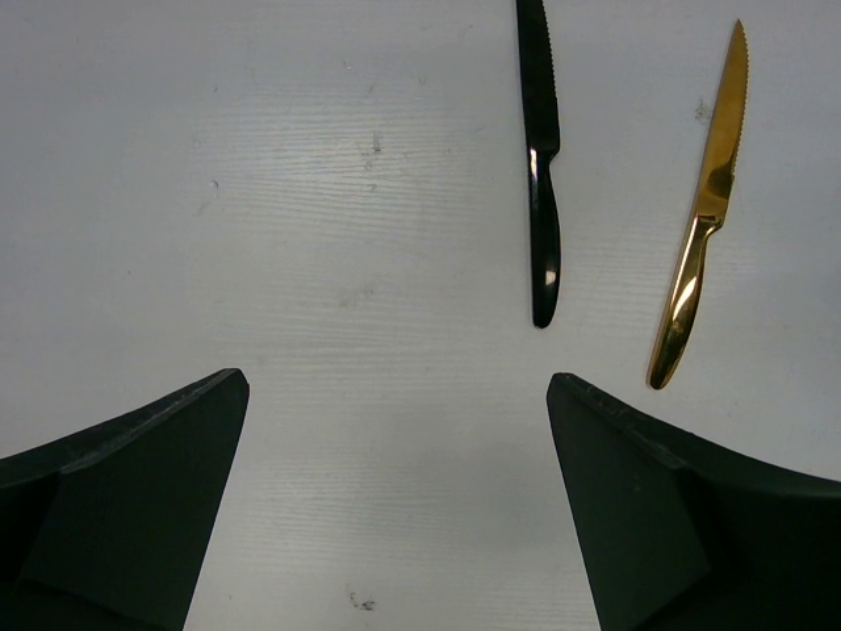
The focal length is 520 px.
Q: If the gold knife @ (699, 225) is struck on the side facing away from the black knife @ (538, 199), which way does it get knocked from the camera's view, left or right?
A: left
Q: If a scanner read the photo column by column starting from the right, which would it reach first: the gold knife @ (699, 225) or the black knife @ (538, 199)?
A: the gold knife
